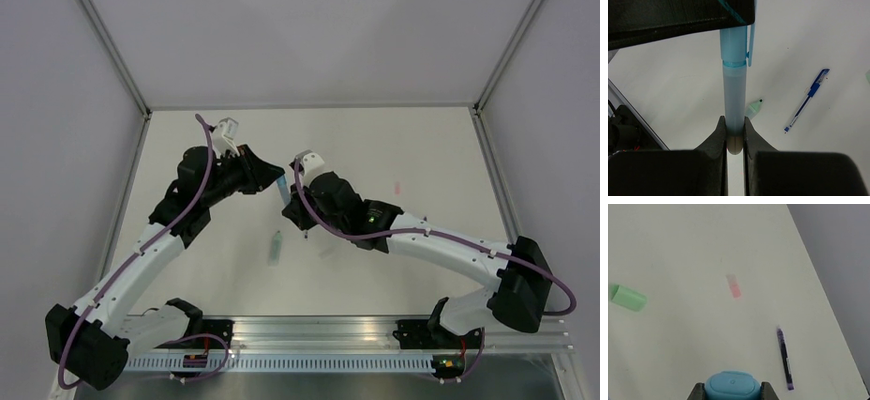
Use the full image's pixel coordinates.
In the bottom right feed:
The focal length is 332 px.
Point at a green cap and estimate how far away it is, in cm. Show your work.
Position in the image: (627, 297)
Endpoints: (608, 290), (644, 305)
Apparent size = √((644 − 608)² + (305 − 290)²) = 39 px
True size ≈ 4.8 cm
Depth = focal length × true size / apparent size = 332 × 4.8 / 39 = 40.9 cm
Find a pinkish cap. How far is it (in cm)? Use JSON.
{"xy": [733, 286], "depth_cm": 57.7}
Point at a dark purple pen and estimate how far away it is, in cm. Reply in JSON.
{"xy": [785, 358], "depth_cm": 60.4}
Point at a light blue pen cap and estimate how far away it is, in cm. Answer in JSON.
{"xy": [732, 397], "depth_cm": 13.5}
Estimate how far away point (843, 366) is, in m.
0.739
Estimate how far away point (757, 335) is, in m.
0.580
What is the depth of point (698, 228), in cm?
56.1
